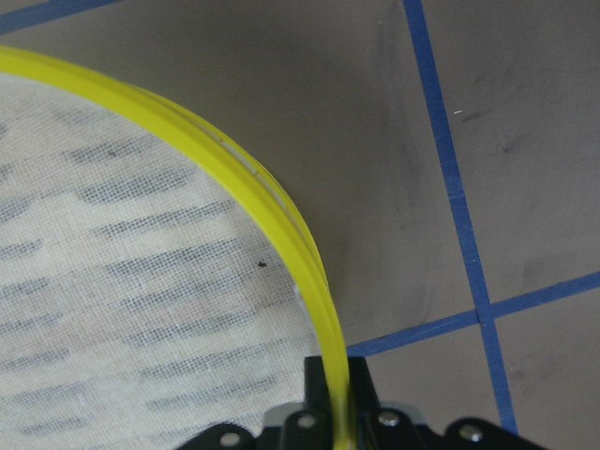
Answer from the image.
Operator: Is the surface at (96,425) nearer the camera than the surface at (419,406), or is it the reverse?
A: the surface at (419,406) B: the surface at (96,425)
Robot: B
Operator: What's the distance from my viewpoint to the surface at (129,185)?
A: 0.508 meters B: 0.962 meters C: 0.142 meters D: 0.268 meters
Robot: C
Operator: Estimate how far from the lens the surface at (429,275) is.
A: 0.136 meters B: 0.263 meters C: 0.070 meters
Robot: B
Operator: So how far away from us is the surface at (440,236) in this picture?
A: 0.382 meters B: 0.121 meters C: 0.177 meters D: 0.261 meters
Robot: D
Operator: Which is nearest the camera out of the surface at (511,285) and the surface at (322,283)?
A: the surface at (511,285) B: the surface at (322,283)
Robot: B
